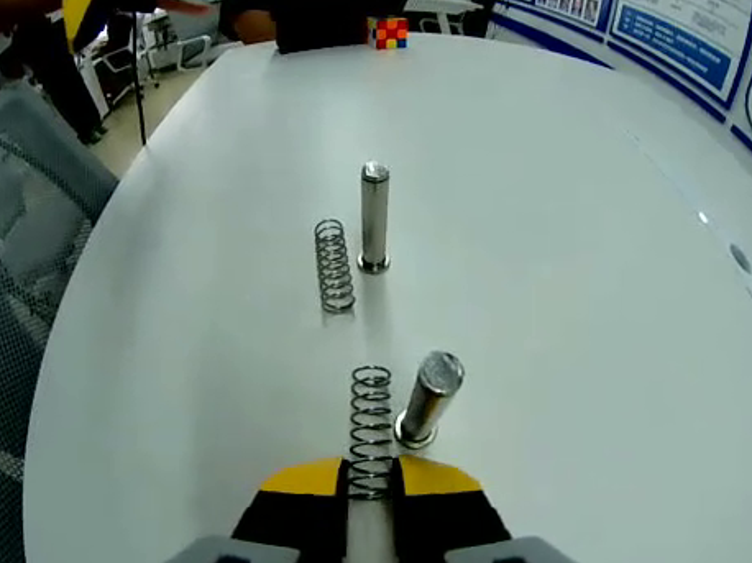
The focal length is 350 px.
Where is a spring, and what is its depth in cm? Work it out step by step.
Position in the image: (371, 381)
Edge pixels: (350, 432), (391, 434)
Size in the image = √((391 - 350)² + (434 - 432)²) = 41 px
Real size ≈ 1.6 cm
Depth = focal length · real size / size in the image = 350 · 1.6 / 41 = 13.7 cm
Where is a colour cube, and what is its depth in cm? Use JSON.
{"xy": [389, 33], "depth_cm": 44.9}
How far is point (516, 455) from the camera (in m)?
0.121
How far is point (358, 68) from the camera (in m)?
0.392
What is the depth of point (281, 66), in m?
0.416
